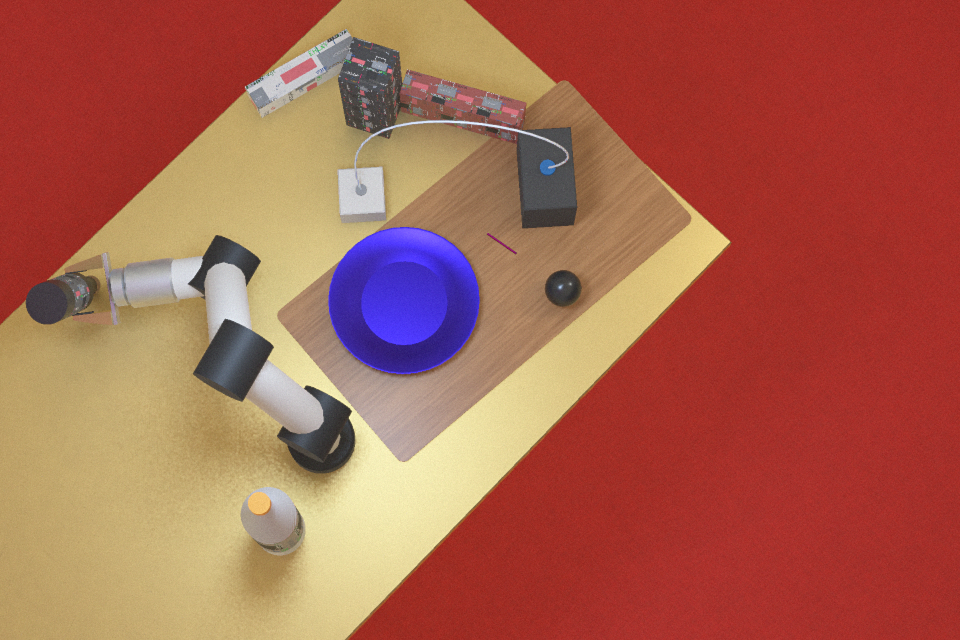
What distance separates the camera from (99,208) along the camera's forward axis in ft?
12.222

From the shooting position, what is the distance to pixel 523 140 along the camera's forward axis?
113.83 inches

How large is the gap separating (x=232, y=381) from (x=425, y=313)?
483 mm

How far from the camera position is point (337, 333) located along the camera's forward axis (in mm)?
2902

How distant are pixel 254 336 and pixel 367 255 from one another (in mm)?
441

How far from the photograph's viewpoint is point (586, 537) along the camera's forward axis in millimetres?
3586

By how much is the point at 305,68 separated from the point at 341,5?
0.455ft

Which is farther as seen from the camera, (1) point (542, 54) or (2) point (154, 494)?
(1) point (542, 54)

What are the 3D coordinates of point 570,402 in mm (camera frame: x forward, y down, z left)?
(2908, 125, -138)

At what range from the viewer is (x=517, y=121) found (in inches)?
114.75

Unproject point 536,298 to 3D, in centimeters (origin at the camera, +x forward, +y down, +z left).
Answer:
(294.2, -3.3, -8.7)

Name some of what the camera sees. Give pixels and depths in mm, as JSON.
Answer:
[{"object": "bottle", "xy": [273, 521], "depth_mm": 2636}]

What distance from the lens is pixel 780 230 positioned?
12.218ft

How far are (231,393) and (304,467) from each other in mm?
344

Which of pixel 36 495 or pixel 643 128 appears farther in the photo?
pixel 643 128

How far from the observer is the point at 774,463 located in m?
3.620

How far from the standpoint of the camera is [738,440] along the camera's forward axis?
142.89 inches
